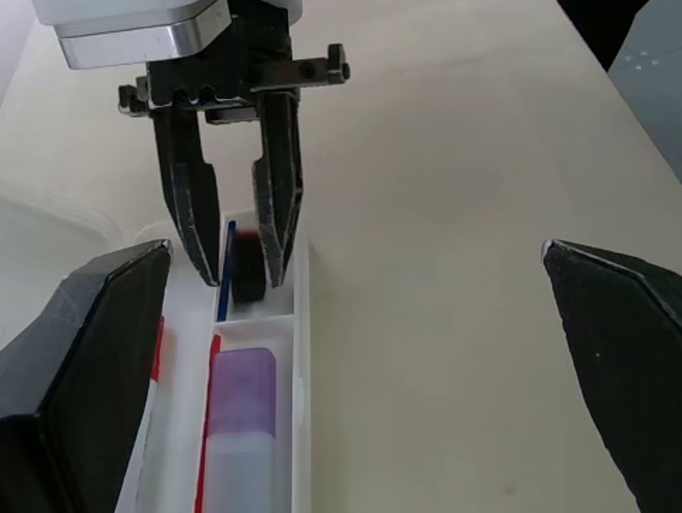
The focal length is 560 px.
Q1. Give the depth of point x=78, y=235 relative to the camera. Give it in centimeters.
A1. 26.5 cm

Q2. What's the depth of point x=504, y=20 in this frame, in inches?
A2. 13.8 in

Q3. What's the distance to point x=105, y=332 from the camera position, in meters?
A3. 0.073 m

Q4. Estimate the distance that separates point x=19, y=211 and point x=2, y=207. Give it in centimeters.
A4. 0.7 cm

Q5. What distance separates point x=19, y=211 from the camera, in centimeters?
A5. 24.5 cm

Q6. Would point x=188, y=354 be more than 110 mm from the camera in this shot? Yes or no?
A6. yes

